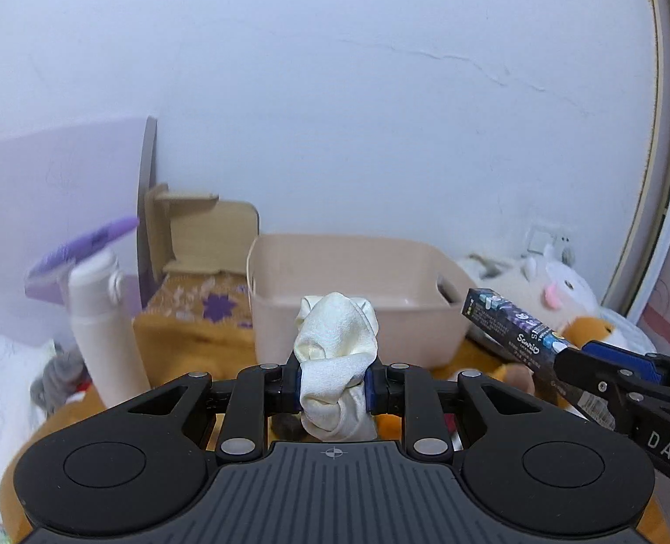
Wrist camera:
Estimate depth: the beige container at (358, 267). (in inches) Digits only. 22
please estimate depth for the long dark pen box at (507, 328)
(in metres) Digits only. 0.20
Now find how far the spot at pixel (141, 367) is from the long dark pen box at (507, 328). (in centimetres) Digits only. 35
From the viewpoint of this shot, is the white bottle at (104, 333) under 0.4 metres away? Yes.
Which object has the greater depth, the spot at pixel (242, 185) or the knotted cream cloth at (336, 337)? spot at pixel (242, 185)
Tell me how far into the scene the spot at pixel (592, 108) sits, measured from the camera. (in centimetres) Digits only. 52
